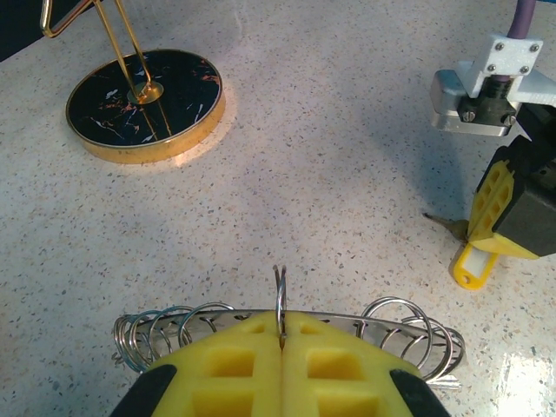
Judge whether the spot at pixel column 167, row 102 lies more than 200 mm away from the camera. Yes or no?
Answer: yes
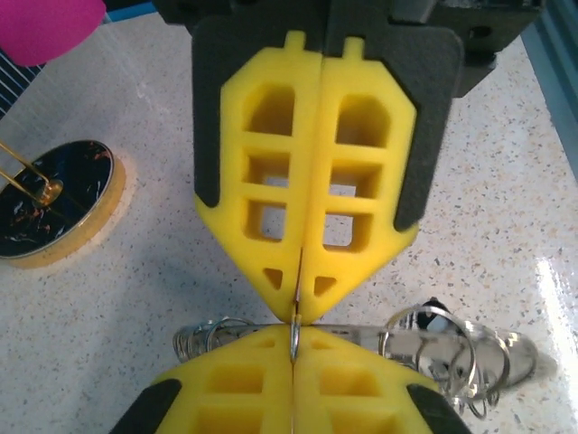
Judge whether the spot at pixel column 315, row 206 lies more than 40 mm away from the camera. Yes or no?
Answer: yes
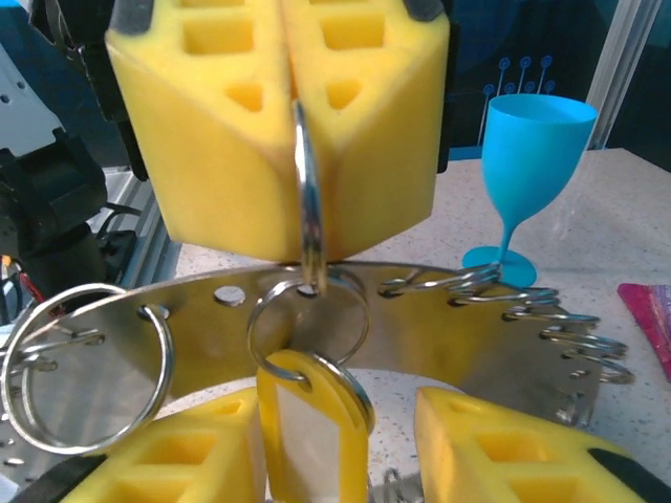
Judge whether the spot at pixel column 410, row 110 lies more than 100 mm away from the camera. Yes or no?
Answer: no
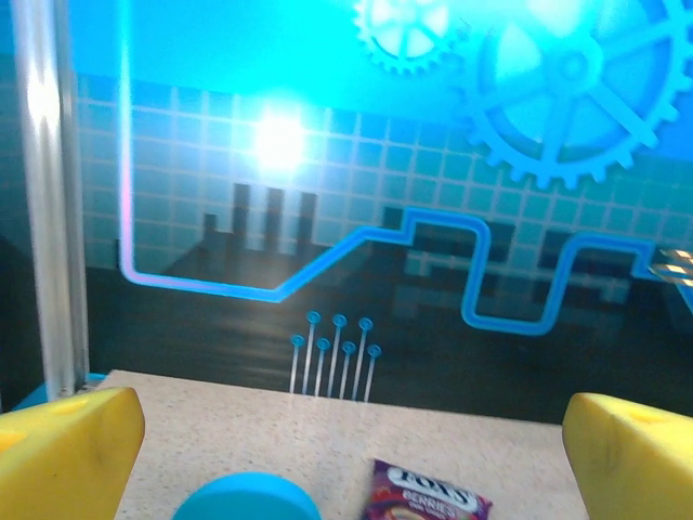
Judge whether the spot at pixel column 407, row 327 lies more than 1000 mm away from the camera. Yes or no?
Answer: no
